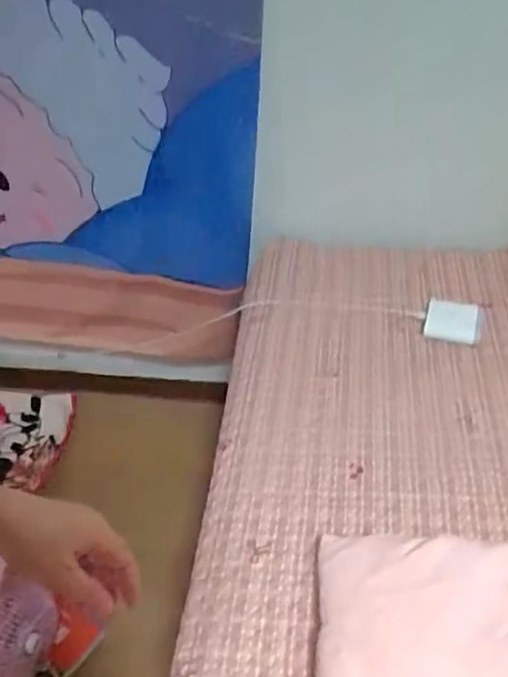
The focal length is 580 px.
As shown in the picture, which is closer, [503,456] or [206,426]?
[503,456]

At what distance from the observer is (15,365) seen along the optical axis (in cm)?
168.0

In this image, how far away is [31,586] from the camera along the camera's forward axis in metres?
1.152

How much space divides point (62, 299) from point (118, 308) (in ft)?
0.432

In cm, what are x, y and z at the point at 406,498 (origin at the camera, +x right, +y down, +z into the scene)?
(20.9, 21.9, 79.4)

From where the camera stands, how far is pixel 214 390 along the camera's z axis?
1.688 metres

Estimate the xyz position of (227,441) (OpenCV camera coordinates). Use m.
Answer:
(-0.041, 0.157, 0.885)

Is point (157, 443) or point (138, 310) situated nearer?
point (138, 310)

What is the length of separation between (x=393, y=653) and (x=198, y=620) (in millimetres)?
253

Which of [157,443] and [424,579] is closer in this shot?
[424,579]

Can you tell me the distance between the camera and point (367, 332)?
1.059m

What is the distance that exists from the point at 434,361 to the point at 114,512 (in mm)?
962

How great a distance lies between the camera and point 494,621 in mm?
552

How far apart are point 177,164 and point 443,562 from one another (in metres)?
0.879

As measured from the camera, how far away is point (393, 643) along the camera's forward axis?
0.550 meters

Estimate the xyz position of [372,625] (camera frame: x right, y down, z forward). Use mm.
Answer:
(118, 286, 573)

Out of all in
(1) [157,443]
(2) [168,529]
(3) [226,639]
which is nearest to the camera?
(3) [226,639]

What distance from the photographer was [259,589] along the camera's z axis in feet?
2.320

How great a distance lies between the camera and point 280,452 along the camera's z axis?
33.99 inches

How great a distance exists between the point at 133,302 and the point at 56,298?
18.3 cm

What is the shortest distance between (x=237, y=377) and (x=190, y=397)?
728 millimetres

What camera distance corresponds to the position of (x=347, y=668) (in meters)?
0.552

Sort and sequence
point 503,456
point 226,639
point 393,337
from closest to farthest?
point 226,639 → point 503,456 → point 393,337
